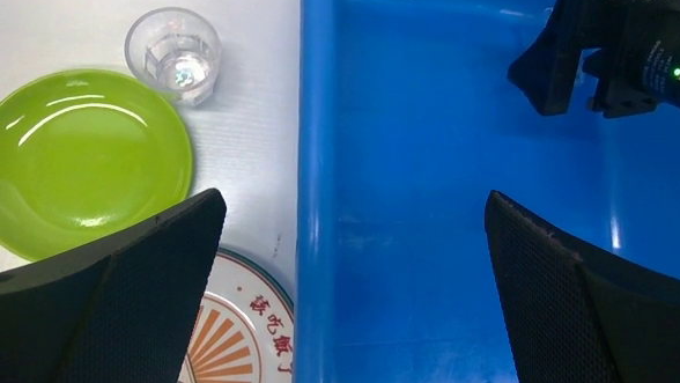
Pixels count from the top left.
Prompt: Answer left or right: which side of the hand is the lime-green plate seen at (x=96, y=152) on in the photo?
Response: Left.

Prompt: Should a helper move the orange-patterned plate seen at (x=237, y=368) left or right, as seen here, to put it in line with the gripper?
Response: Right.

Prompt: Should the robot shift its gripper right or left to make more space between the gripper and the cup seen at (x=174, y=45)?
Response: Right.

Prompt: Which direction on screen, down or up, brings the orange-patterned plate seen at (x=237, y=368) to the lime-green plate seen at (x=96, y=152)?
Response: Up.

Prompt: Can you tell me whether moving the gripper 7 cm forward would bring its fingertips beyond the lime-green plate seen at (x=96, y=152)? Yes or no?
Response: No.

Prompt: Compared to the orange-patterned plate seen at (x=237, y=368), is the cup seen at (x=174, y=45) down or up on screen?
Response: Up.

